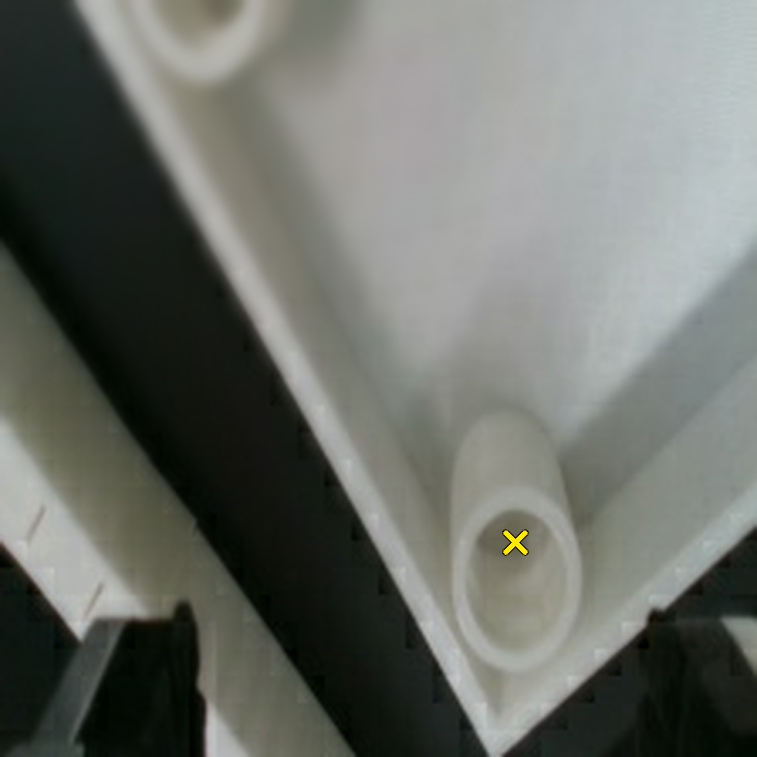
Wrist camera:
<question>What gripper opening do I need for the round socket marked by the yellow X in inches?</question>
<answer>To fit around the round socket marked by the yellow X, the fingers should spread 1.2 in.</answer>
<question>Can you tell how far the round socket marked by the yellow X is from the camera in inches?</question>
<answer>The round socket marked by the yellow X appears at a camera distance of 6.5 in.</answer>
